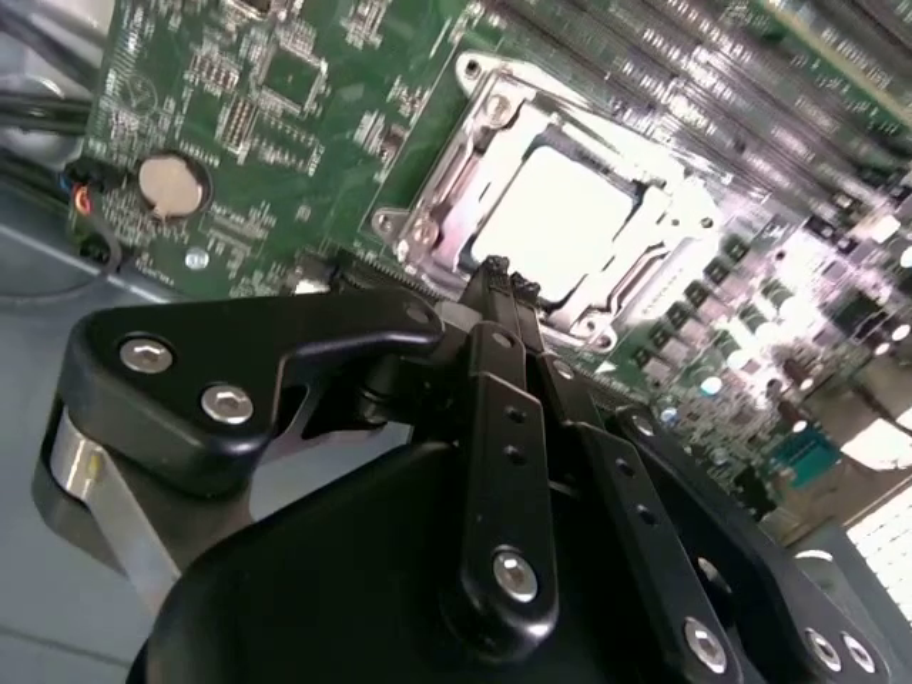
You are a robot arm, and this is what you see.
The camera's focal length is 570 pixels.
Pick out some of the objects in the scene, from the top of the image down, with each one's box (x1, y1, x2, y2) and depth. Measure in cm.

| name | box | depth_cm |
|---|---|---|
| green motherboard | [84, 0, 912, 479] | 17.6 |
| black cable | [0, 11, 97, 90] | 17.9 |
| black cable | [0, 90, 91, 117] | 18.3 |
| black cable | [0, 107, 88, 125] | 18.4 |
| black cable | [0, 111, 86, 137] | 18.5 |
| black cable | [0, 150, 68, 205] | 20.0 |
| black cable | [0, 174, 68, 214] | 20.2 |
| black cable | [0, 191, 124, 306] | 17.3 |

